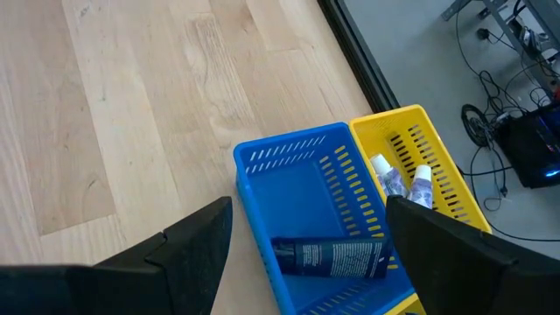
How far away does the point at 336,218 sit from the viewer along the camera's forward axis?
0.911ft

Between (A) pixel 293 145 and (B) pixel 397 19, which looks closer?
(A) pixel 293 145

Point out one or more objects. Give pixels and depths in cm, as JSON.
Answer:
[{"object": "dark blue tube", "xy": [332, 256], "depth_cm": 22.2}, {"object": "blue bin", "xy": [301, 201], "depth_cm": 27.2}, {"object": "yellow bin", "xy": [437, 157], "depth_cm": 30.0}]

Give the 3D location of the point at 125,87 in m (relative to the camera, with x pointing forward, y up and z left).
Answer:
(0.251, 0.064, 0.140)

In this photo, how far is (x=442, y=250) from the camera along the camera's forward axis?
7.4 cm

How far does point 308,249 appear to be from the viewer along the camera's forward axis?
22.1 centimetres

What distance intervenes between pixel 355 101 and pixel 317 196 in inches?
5.58

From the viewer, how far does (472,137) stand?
181.3 cm

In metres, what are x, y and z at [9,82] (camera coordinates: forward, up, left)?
(0.217, 0.059, 0.212)

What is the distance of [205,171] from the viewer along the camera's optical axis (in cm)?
25.0

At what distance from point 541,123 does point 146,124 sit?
7.470 feet

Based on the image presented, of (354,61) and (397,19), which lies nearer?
(354,61)

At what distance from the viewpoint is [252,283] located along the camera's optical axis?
23.1cm

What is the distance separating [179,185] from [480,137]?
6.981ft

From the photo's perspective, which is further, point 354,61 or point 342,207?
point 354,61

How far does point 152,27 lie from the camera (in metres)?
0.282

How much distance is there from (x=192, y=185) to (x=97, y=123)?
0.303 feet

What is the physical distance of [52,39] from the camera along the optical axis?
0.241m
